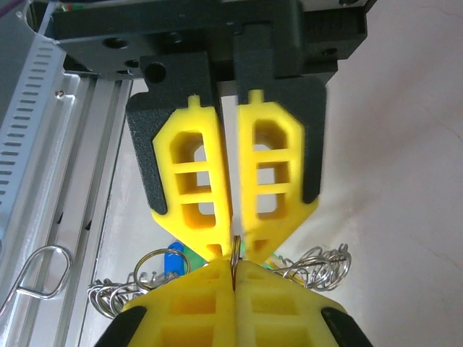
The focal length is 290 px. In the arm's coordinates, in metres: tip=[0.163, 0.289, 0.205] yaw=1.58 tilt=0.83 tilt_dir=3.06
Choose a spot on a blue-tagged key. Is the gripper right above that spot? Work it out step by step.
Blue-tagged key: at (172, 260)
Going straight down, the gripper lands at: (212, 277)
Error right in the picture: about -0.038 m
Error up in the picture: about 0.014 m
Picture right, in the arm's axes = (cos(yaw), sin(yaw)) = (cos(1.58), sin(1.58)) = (-0.009, 1.000)
Picture up, in the arm's axes = (-sin(yaw), cos(yaw)) = (-1.000, -0.009)
Move = error right * picture right + error up * picture up = -0.038 * (-0.009, 1.000) + 0.014 * (-1.000, -0.009) = (-0.014, -0.038) m
Goal = tip + move = (0.163, 0.289) + (-0.014, -0.038) = (0.149, 0.251) m
Distance to move = sqrt((-0.014)^2 + (-0.038)^2) = 0.040 m
Lined up (within 0.02 m)? 0.040 >= 0.02, so no
